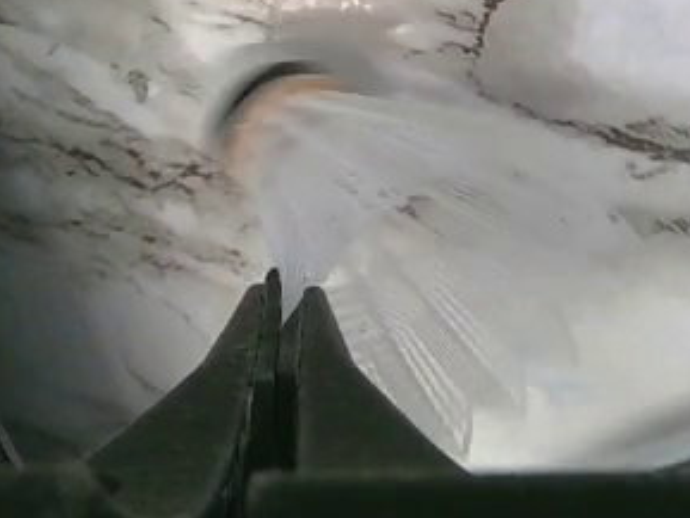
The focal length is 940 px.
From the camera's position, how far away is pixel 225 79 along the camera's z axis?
19.2cm

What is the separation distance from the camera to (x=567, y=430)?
0.208 meters

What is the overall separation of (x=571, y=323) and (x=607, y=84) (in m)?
0.052

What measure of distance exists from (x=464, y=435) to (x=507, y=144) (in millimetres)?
72

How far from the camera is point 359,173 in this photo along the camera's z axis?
18.9cm

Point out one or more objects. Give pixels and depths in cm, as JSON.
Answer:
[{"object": "small white shuttlecock", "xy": [368, 201], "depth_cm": 19.2}]

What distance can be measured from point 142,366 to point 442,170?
0.326 feet

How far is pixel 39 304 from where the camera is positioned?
241 mm

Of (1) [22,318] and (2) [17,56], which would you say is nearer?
(2) [17,56]

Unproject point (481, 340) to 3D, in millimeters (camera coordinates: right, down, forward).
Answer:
(29, 17, 202)

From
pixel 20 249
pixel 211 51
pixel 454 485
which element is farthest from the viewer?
pixel 20 249

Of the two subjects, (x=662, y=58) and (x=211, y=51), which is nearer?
(x=662, y=58)

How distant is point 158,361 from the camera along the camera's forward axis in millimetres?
237

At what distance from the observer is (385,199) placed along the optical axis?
0.628 feet

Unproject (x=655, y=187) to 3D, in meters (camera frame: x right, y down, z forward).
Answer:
(0.058, -0.014, 0.175)

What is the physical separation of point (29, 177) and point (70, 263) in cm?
2.4

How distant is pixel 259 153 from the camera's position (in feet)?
0.637

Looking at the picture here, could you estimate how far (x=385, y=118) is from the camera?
0.605 feet
